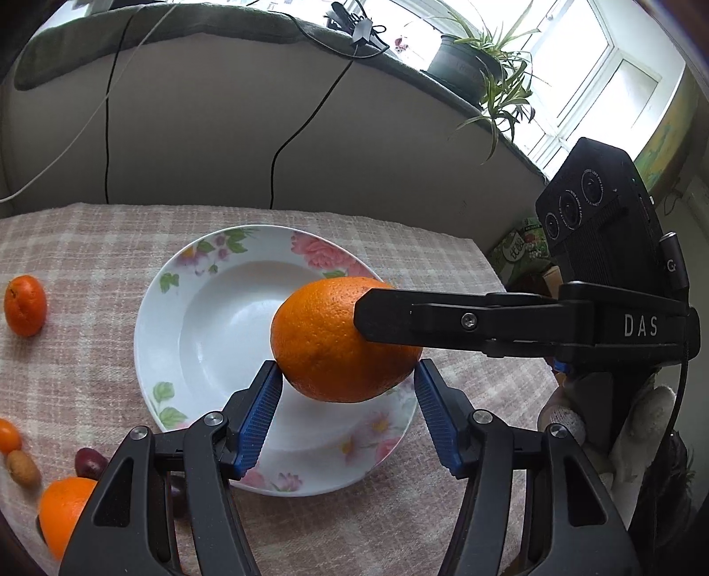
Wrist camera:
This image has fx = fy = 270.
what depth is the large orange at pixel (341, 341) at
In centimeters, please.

9.8

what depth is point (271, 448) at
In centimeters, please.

12.2

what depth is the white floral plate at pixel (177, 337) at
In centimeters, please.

13.2

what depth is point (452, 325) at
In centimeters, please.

7.8

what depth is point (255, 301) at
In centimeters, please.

18.4

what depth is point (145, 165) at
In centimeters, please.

24.7

